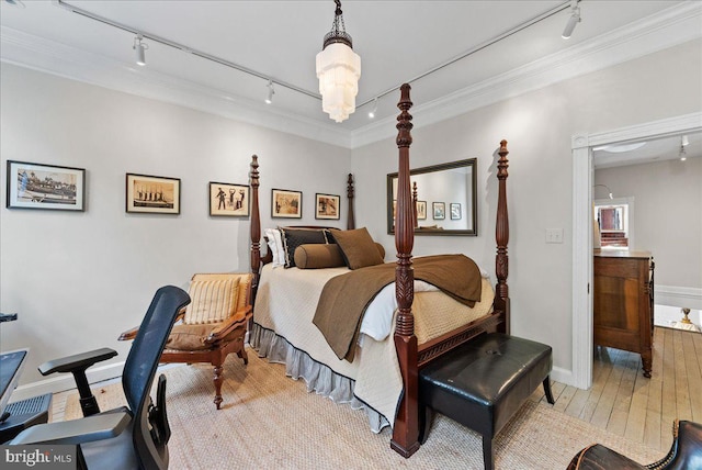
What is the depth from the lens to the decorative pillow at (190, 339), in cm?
220.7
